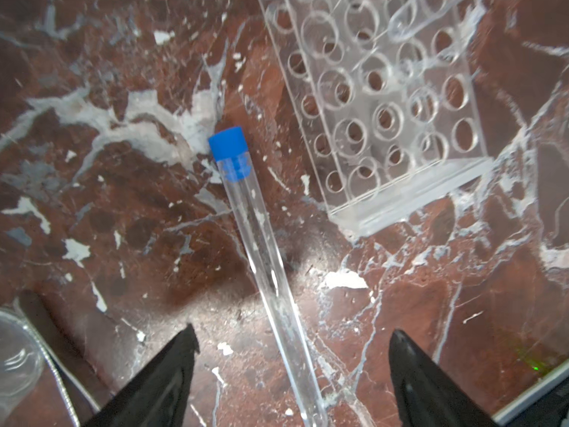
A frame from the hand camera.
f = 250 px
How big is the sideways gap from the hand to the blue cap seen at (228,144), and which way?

1.0 inches left

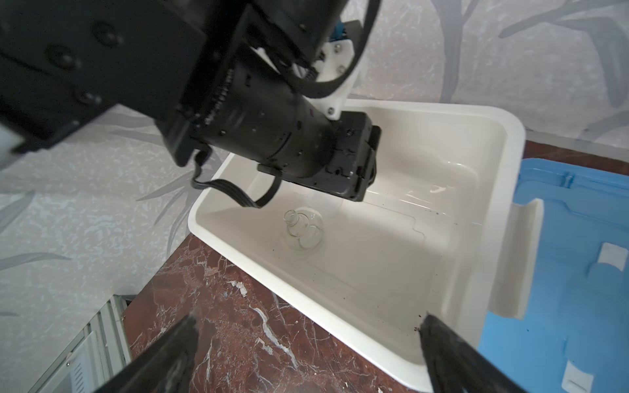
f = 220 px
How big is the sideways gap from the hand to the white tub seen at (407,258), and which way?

6.1 inches right

